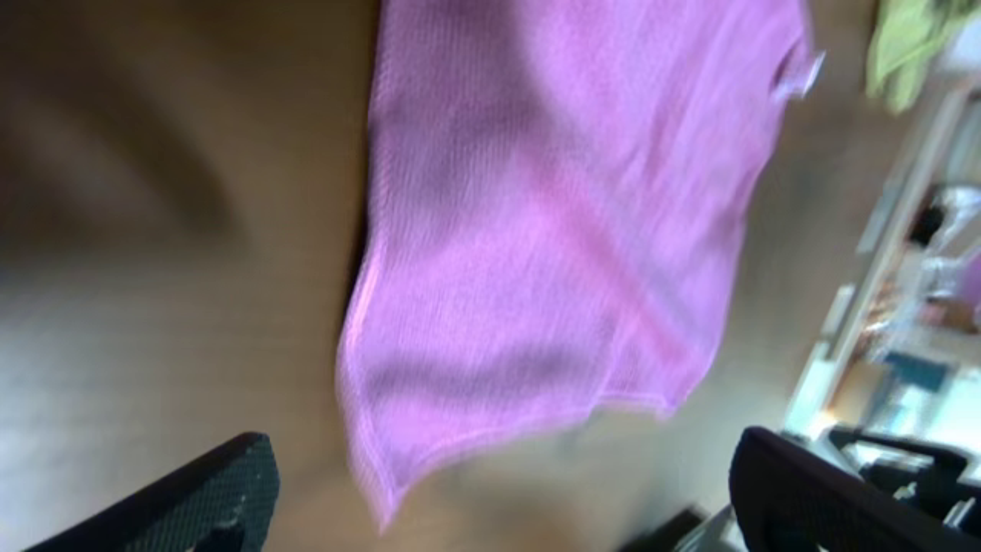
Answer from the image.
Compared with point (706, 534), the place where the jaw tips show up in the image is higher.
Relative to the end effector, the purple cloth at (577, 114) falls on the right.
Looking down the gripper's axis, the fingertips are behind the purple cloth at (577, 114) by 13.7 centimeters.
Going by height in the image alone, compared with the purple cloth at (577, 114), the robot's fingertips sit lower.
